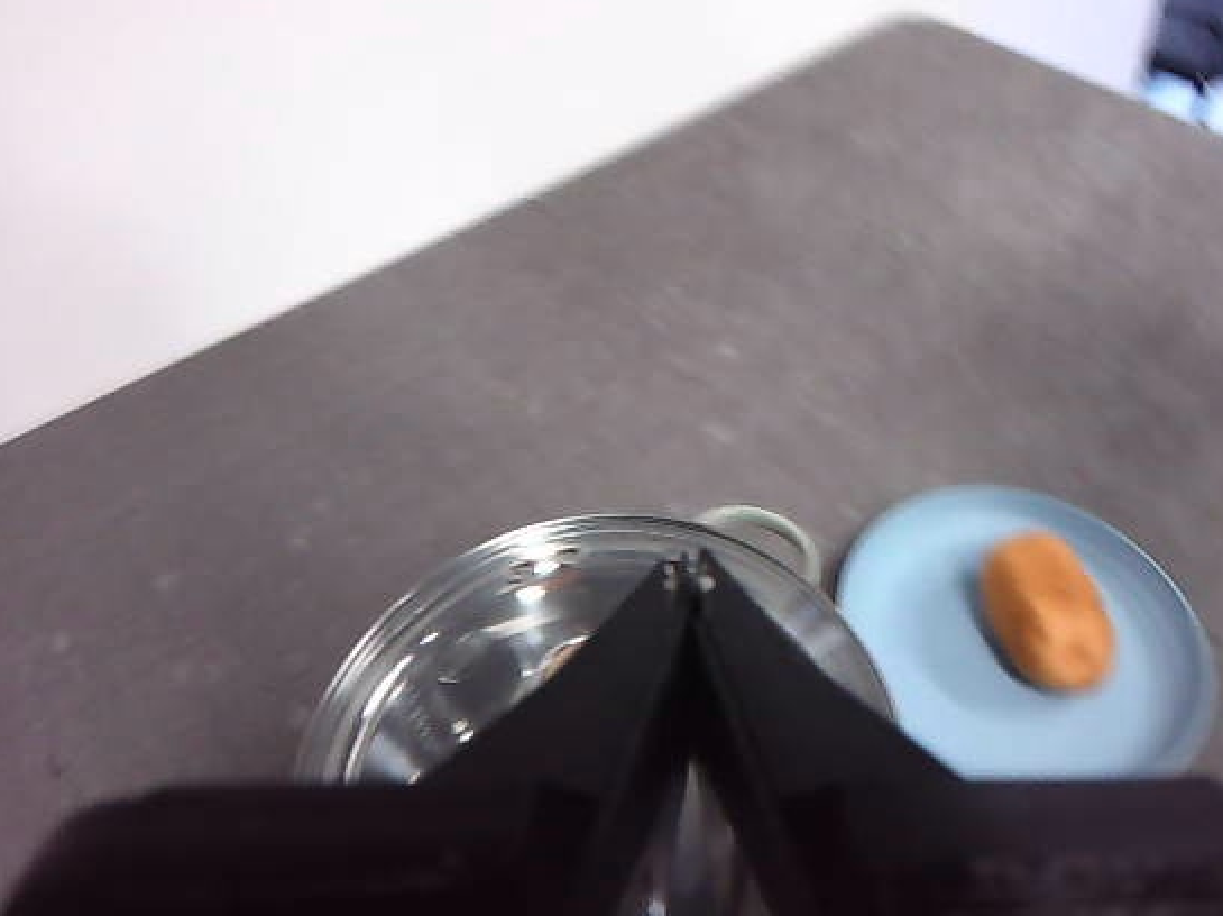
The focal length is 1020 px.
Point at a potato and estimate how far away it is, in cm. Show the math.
Location: (1042, 602)
Opposite edges: (1008, 538), (1082, 687)
Size in pixels = sqrt((1082 - 1008)**2 + (687 - 538)**2) = 166 px
True size ~ 8.8 cm
Distance from the camera = focal length * true size / size in pixels = 1020 * 8.8 / 166 = 54.1 cm
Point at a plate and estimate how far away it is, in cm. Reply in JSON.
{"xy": [907, 591], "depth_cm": 61.2}
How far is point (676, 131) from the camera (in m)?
1.020
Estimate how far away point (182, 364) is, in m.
0.794
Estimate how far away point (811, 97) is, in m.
1.058
